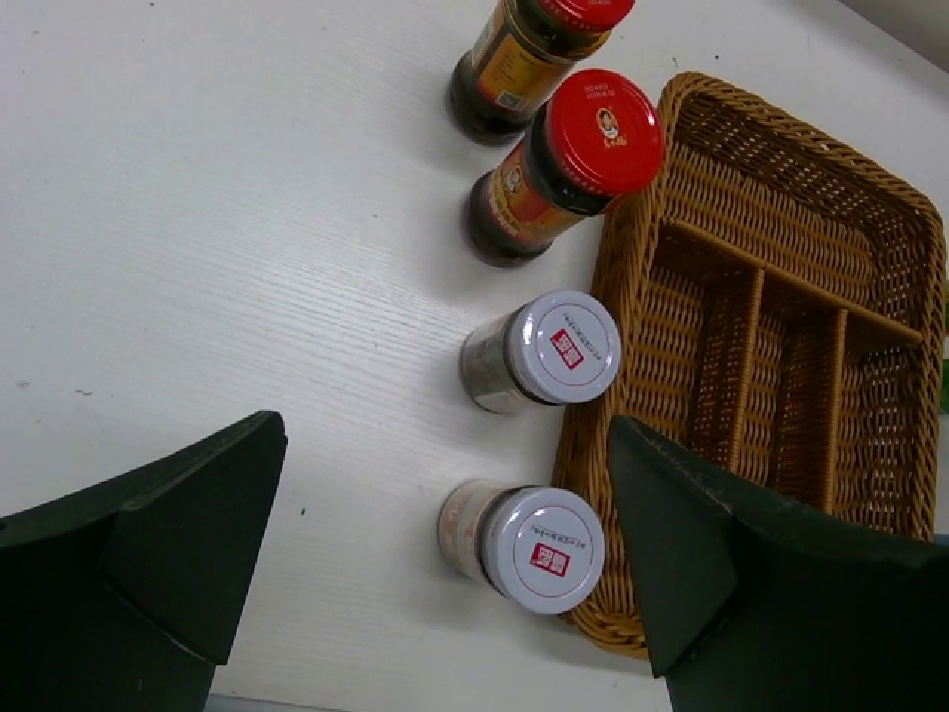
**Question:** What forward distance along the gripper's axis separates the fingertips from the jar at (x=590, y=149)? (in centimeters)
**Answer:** Around 17.5 centimetres

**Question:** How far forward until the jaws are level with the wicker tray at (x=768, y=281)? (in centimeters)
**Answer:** Around 23.2 centimetres

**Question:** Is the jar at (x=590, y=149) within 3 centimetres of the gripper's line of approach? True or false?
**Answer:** False

